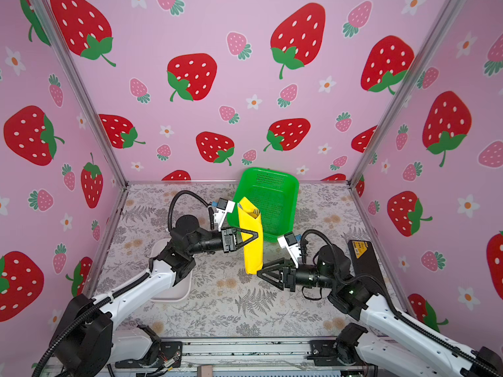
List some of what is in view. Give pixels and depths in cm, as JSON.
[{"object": "aluminium rail frame", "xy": [228, 362], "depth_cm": 74.0}, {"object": "small pink block", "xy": [204, 373], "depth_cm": 70.1}]
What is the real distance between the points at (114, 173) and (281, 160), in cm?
82.9
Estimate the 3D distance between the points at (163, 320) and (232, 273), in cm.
29.2
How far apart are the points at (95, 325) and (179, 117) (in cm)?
82.8
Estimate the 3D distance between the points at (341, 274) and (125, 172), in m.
1.084
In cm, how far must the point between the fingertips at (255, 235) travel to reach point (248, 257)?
6.4
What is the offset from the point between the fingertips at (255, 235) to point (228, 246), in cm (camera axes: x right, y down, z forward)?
-7.7, 2.3, -5.8
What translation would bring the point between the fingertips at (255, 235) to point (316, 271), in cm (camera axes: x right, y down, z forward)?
15.0, 9.0, -4.9
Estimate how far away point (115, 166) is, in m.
1.168
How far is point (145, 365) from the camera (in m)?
0.714
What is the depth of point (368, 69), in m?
0.859
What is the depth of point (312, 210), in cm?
113.7
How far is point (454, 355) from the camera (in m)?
0.433
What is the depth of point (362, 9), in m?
0.736
